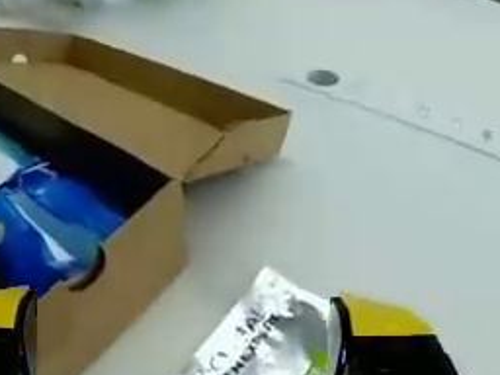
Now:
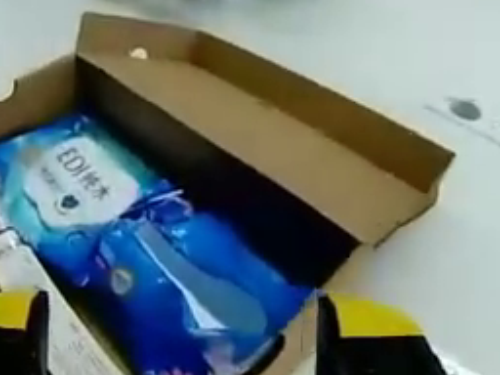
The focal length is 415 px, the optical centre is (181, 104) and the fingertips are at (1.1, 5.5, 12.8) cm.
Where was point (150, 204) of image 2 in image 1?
[22, 175]
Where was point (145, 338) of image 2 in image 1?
[15, 273]
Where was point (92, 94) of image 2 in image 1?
out of view
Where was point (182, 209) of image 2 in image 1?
[49, 177]
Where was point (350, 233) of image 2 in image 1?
[165, 173]
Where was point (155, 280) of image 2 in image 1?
[20, 227]
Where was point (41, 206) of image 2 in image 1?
out of view
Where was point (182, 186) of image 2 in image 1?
[48, 159]
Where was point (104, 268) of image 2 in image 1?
out of view
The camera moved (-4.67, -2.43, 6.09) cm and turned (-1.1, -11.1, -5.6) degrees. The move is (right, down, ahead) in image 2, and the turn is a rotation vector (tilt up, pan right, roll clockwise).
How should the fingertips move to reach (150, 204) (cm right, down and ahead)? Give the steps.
Same point in image 1: (22, 175)
Lens distortion: significant, but it mostly cancels in the depth
Without the rotation = (22, 175) rotated by (1.1, 11.1, 5.6) degrees = (104, 152)
Shift in y = 152 - 204 = -52 px
Pixels from centre = 152 - 104 = 48 px
Depth = (focal length * move down - pixels from centre * move ahead) / shift = (415 * (-2.43) - 48 * 6.09) / (-52) = (-1008.45 - 292.32) / (-52) = -1300.77 / (-52) = 25.0 cm
Right of the camera: about -1.9 cm
Down from the camera: about 6.2 cm
Offset = (right, down, depth) - fingertips = (-1.9, 6.2, 25.0) - (1.1, 5.5, 12.8) = (-3.0, 0.7, 12.2) cm
Between the fingers? no
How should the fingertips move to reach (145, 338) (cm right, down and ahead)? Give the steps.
Same point in image 1: (15, 273)
Lens distortion: too large to triangulate
Depth by eye: about 18.8 cm
Right of the camera: about -1.8 cm
Down from the camera: about 12.0 cm
Offset = (right, down, depth) - fingertips = (-1.8, 12.0, 18.8) - (1.1, 5.5, 12.8) = (-2.9, 6.5, 6.0) cm
Between the fingers? no
